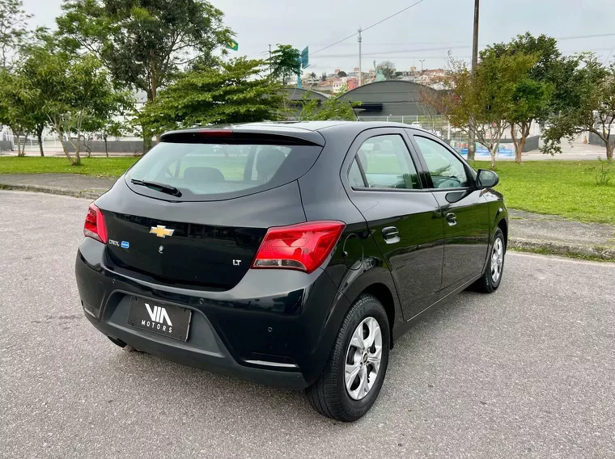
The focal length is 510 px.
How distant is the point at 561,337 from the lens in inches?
151

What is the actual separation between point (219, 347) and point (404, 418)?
3.54 ft

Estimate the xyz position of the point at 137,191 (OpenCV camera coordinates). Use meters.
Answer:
(-0.95, -0.21, 2.82)

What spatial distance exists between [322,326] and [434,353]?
4.88ft

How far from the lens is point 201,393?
293 cm

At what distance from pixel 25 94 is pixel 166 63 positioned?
1439cm

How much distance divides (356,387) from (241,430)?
0.64 m

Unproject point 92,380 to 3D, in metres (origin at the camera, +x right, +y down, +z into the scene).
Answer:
(-1.31, 0.92, 3.07)

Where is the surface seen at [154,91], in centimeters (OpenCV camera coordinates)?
(-923, -831, 3044)

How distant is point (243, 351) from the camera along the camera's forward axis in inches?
93.3

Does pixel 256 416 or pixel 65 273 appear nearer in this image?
pixel 256 416

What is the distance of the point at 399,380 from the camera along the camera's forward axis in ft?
10.3

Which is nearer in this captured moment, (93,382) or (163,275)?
(163,275)

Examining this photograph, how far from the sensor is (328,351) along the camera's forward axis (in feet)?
7.95

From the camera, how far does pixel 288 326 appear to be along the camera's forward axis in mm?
2287

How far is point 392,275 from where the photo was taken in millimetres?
2854

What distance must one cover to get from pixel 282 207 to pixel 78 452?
59.0 inches

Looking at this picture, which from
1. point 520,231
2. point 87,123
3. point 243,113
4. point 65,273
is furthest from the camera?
point 87,123

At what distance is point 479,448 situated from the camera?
2.44 m

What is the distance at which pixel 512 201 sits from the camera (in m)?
10.2

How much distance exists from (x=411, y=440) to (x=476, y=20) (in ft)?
74.7

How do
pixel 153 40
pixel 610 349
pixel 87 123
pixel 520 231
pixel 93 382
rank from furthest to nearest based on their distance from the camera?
pixel 153 40 → pixel 87 123 → pixel 520 231 → pixel 610 349 → pixel 93 382

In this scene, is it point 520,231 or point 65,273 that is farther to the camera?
point 520,231
